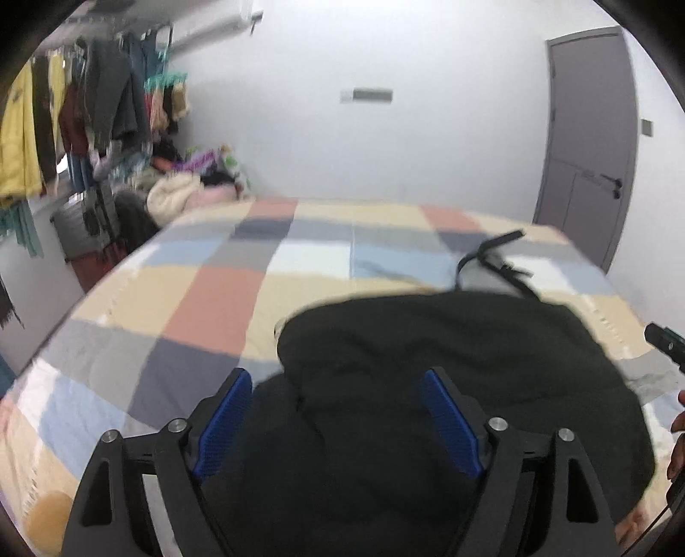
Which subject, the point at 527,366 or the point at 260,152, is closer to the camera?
the point at 527,366

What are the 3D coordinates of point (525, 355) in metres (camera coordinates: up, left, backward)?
(-0.050, -0.161, -0.183)

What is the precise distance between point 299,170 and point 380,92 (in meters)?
0.796

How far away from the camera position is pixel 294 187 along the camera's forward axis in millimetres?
1785

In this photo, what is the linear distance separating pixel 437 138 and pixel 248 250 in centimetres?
151.1

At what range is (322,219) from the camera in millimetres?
817

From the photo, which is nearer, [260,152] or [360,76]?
[360,76]

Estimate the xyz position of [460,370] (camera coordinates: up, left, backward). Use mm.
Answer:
(-56, -93, -184)

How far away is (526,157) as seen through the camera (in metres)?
1.352

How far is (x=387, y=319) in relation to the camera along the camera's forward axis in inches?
9.79

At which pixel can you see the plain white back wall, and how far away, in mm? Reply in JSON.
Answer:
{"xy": [428, 142], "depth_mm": 1469}

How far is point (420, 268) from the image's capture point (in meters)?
0.580

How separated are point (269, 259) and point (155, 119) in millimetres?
1487

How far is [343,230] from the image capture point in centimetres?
74.8

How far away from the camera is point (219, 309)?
473 millimetres

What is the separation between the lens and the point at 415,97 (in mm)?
1288

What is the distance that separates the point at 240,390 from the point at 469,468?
0.090m
